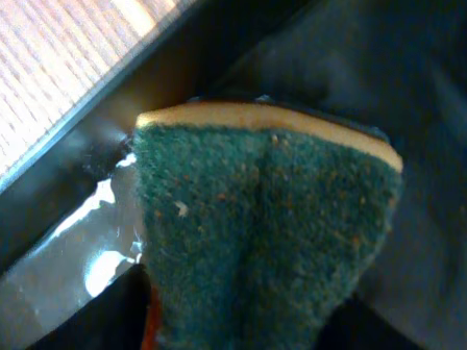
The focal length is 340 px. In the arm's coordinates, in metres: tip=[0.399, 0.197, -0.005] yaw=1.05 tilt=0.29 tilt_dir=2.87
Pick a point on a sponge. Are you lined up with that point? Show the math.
Sponge: at (270, 184)
Spot straight below the gripper: (224, 282)
Gap right in the image ≈ 0.010 m
Gap up in the image ≈ 0.035 m
Image right, in the arm's axes = (cos(yaw), sin(yaw)) = (cos(1.05), sin(1.05)) = (0.498, 0.867)
Image up, in the arm's axes = (-sin(yaw), cos(yaw)) = (-0.867, 0.498)
Move = gap right * image right + gap up * image up = 0.010 * (0.498, 0.867) + 0.035 * (-0.867, 0.498) = (-0.025, 0.026) m
Goal = tip + move = (0.399, 0.197) + (-0.025, 0.026) = (0.374, 0.223) m
Distance to move = sqrt((-0.025)^2 + 0.026^2) = 0.036 m
Lined up (within 0.02 m)? 0.036 >= 0.02, so no
